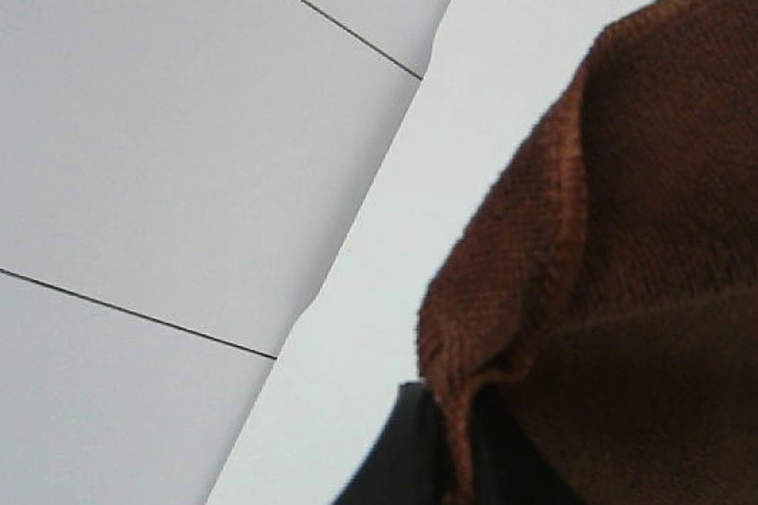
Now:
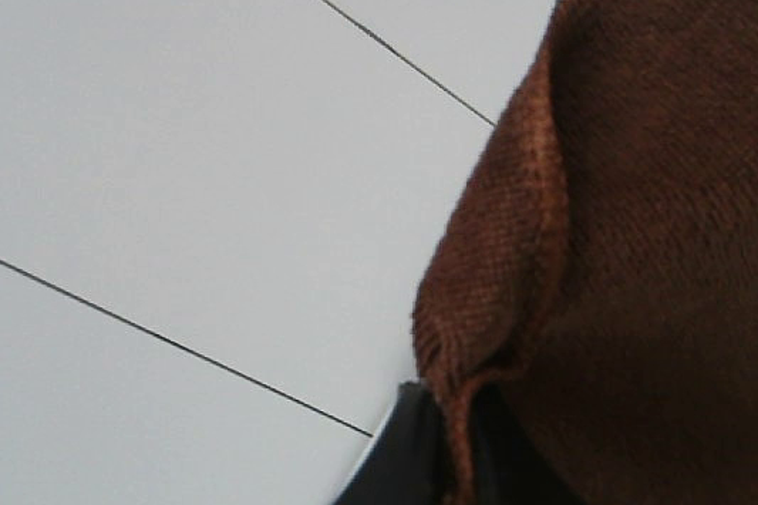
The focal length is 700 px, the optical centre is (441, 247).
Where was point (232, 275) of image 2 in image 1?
[119, 216]
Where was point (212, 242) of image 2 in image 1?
[94, 184]
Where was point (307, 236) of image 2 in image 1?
[195, 171]
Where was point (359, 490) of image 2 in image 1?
on the gripper
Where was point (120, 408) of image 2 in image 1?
[17, 358]
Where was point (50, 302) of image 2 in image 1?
out of view
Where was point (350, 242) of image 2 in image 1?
[240, 174]
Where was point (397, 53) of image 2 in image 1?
out of view
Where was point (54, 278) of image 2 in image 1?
out of view
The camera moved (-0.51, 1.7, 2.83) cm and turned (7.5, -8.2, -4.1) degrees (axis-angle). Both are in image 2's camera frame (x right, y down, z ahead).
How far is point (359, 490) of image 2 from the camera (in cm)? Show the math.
Same point in image 1: it moves with the camera, so can't triangulate
Depth by eye: about 8.4 cm
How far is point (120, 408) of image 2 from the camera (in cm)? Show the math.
Same point in image 1: (17, 358)
Lens distortion: small
Without the rotation = (17, 358) rotated by (-7.5, 8.2, 4.1) degrees = (126, 417)
Shift in y = 417 - 408 = 9 px, too small to triangulate
Depth by eye: about 72.9 cm
